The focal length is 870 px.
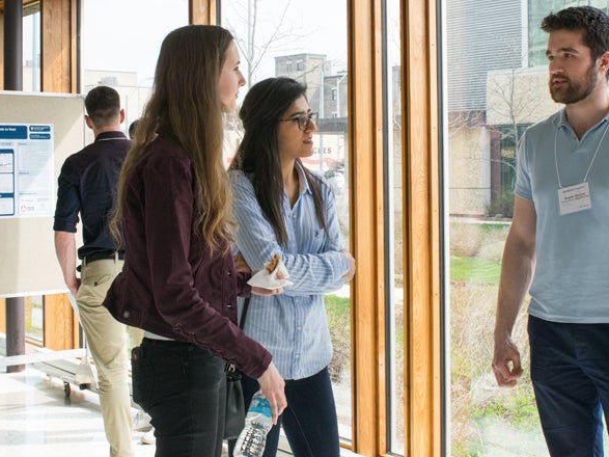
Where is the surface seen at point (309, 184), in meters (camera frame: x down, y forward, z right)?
(-0.12, 2.36, 0.01)

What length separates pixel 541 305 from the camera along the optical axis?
219 centimetres

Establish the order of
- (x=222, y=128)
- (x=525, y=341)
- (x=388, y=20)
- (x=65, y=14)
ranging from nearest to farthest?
(x=222, y=128) → (x=525, y=341) → (x=388, y=20) → (x=65, y=14)

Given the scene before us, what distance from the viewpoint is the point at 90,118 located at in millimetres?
3805

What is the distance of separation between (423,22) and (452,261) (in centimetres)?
98

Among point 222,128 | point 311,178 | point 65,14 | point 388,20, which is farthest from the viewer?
point 65,14

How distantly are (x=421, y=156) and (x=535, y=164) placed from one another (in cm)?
127

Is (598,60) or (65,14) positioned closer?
(598,60)

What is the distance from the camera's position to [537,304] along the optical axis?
2213mm

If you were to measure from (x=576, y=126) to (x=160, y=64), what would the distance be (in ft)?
3.46

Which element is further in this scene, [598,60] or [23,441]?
[23,441]

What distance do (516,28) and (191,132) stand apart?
179 cm

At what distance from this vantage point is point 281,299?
221cm

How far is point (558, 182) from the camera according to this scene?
2163 millimetres

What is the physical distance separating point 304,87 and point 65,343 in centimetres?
503

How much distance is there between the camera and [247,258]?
7.04 feet

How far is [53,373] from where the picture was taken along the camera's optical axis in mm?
6116

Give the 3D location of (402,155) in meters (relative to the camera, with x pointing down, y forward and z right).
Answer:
(-0.30, 3.54, 0.40)

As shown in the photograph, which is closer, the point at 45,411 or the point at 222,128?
the point at 222,128

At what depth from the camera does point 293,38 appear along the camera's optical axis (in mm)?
4328

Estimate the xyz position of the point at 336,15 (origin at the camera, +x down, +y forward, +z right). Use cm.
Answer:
(-100, 409, 15)

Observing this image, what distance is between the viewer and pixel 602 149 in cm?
208

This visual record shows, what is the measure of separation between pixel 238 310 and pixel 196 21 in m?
3.22
